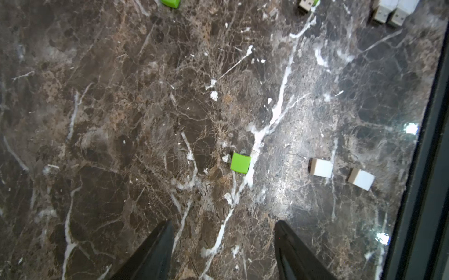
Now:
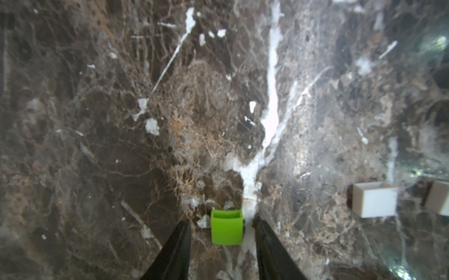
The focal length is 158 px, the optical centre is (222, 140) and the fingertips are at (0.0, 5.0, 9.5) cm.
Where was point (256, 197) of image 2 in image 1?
[260, 151]
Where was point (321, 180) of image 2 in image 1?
[296, 151]
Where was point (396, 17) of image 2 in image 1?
[344, 79]
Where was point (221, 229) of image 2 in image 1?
[238, 161]
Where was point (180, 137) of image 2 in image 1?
[227, 105]
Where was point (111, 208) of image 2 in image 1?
[174, 135]
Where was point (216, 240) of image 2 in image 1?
[232, 167]
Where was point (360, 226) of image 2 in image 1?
[313, 184]
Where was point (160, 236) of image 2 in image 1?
[197, 160]
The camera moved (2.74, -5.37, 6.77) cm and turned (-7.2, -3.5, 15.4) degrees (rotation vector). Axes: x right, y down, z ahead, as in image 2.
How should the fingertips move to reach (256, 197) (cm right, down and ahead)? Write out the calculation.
In image 1: (260, 151)
Lens distortion: small
Corrected for the turn = (260, 151) rotated by (7.2, 3.5, -15.4) degrees = (269, 119)
Parallax in y = 119 - 197 = -78 px
Pixels from centre = 119 - 140 = -21 px
Depth = (focal length × move down - pixels from centre × move ahead) / parallax = (158 × (-5.37) - (-21) × 6.77) / (-78) = (-848.46 - (-142.17)) / (-78) = -706.29 / (-78) = 9.1 cm
Right of the camera ≈ 2.0 cm
Down from the camera ≈ 3.1 cm
Offset = (right, down, depth) - fingertips = (2.0, 3.1, 9.1) - (0.0, 5.0, 9.5) = (2.0, -1.9, -0.4) cm
If I closed now, would that point be between the fingertips? no
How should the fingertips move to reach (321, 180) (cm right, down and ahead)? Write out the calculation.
In image 1: (296, 151)
Lens distortion: small
Corrected for the turn = (296, 151) rotated by (7.2, 3.5, -15.4) degrees = (306, 109)
Parallax in y = 109 - 180 = -71 px
Pixels from centre = 109 - 140 = -31 px
Depth = (focal length × move down - pixels from centre × move ahead) / parallax = (158 × (-5.37) - (-31) × 6.77) / (-71) = (-848.46 - (-209.87)) / (-71) = -638.59 / (-71) = 9.0 cm
Right of the camera = (x - centre x) × depth / focal length = (321 - 222) × 9.0 / 158 = 5.6 cm
Down from the camera = (y - centre y) × depth / focal length = (180 - 140) × 9.0 / 158 = 2.3 cm
Offset = (right, down, depth) - fingertips = (5.6, 2.3, 9.0) - (0.0, 5.0, 9.5) = (5.6, -2.7, -0.5) cm
If I closed now, would that point be between the fingertips? no
